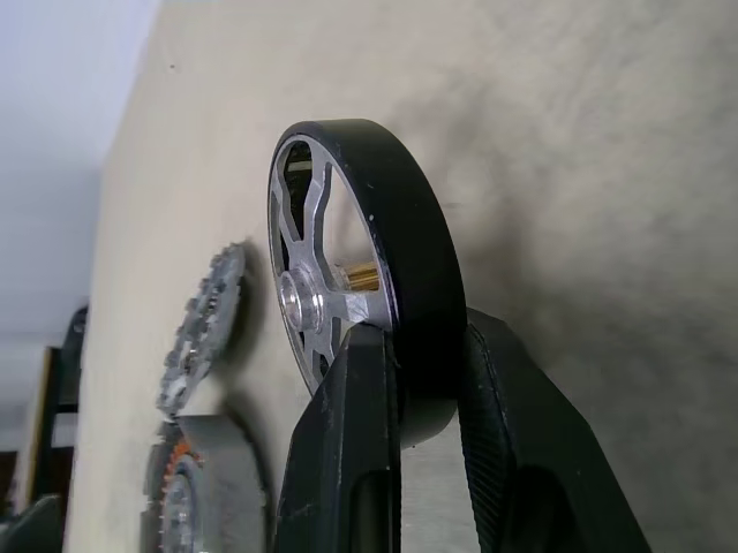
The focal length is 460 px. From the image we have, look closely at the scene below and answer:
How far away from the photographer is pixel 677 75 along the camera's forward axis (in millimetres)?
84

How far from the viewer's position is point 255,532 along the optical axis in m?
0.185

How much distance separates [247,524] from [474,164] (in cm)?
16.5

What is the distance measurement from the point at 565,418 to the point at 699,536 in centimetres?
3.7

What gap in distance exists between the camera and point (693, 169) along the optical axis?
8.0 cm

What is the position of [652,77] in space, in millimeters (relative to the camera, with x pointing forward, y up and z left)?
(87, 39, -56)

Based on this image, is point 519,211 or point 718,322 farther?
point 519,211

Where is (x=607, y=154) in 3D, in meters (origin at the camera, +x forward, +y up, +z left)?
(0.092, 0.025, -0.050)

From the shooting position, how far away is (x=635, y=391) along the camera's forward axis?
84 mm

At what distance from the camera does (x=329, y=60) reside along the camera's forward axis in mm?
191

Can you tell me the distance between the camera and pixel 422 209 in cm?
8.0

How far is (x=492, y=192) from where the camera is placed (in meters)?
0.115

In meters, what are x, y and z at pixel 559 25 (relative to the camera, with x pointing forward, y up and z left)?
(0.104, 0.058, -0.046)

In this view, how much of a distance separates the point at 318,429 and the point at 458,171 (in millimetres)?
85

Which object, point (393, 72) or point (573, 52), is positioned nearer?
point (573, 52)

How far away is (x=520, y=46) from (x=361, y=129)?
0.171 ft

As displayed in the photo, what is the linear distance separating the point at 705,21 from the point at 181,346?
9.68 inches

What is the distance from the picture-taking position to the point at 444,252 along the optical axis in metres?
0.078

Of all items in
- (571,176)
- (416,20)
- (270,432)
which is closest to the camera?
(571,176)

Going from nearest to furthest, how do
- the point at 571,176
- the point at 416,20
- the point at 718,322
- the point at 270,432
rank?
1. the point at 718,322
2. the point at 571,176
3. the point at 416,20
4. the point at 270,432

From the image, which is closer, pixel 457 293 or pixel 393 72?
pixel 457 293

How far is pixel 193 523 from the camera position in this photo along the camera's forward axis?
18.8 cm

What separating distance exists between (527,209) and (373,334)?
54mm
